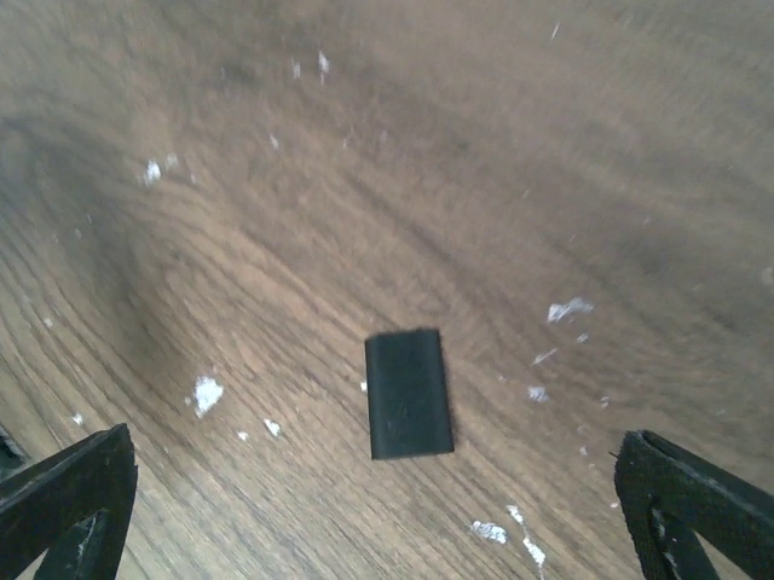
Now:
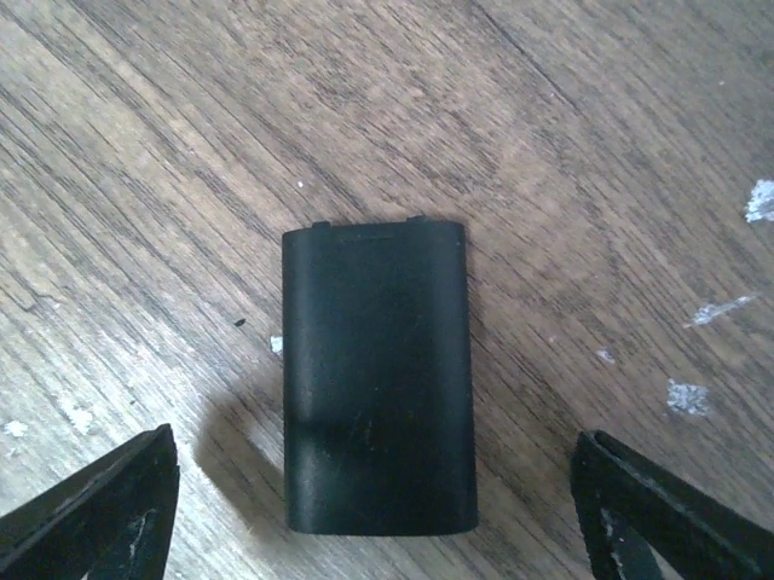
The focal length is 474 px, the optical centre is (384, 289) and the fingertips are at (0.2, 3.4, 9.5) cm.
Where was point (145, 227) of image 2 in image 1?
[304, 341]
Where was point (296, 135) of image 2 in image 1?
[368, 300]
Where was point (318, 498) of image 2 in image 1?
[385, 443]
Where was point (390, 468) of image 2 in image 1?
[414, 426]
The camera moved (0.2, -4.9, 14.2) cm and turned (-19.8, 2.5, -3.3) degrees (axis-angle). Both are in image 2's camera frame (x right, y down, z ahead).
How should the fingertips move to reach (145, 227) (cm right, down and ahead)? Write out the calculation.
In image 1: (304, 341)
Lens distortion: small
With the camera's turn undone = (304, 341) rotated by (19.8, -2.5, 3.3) degrees = (282, 169)
Disparity in x = 282 - 145 = 137 px
Pixels from centre = 282 - 384 = -102 px
Depth = (focal length × move right - pixels from centre × move ahead) / disparity = (474 × 0.2 - (-102) × 14.2) / 137 = (94.8 - (-1448.4)) / 137 = 1543.2 / 137 = 11.3 cm
Right of the camera = (x - centre x) × depth / focal length = (145 - 384) × 11.3 / 474 = -5.7 cm
Down from the camera = (y - centre y) × depth / focal length = (227 - 289) × 11.3 / 474 = -1.5 cm
Offset = (right, down, depth) - fingertips = (-5.7, -1.5, 11.3) - (0.2, 3.4, 9.5) = (-5.9, -4.9, 1.8) cm
Between the fingers? no
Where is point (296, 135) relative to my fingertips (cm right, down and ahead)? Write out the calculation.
In image 1: (368, 300)
Lens distortion: small
With the camera's turn undone = (368, 300) rotated by (19.8, -2.5, 3.3) degrees = (350, 129)
Disparity in x = 350 - 296 = 54 px
Pixels from centre = 350 - 384 = -34 px
Depth = (focal length × move right - pixels from centre × move ahead) / disparity = (474 × 0.2 - (-34) × 14.2) / 54 = (94.8 - (-482.8)) / 54 = 577.6 / 54 = 10.7 cm
Right of the camera = (x - centre x) × depth / focal length = (296 - 384) × 10.7 / 474 = -2.0 cm
Down from the camera = (y - centre y) × depth / focal length = (135 - 289) × 10.7 / 474 = -3.5 cm
Offset = (right, down, depth) - fingertips = (-2.0, -3.5, 10.7) - (0.2, 3.4, 9.5) = (-2.2, -6.9, 1.2) cm
Between the fingers? no
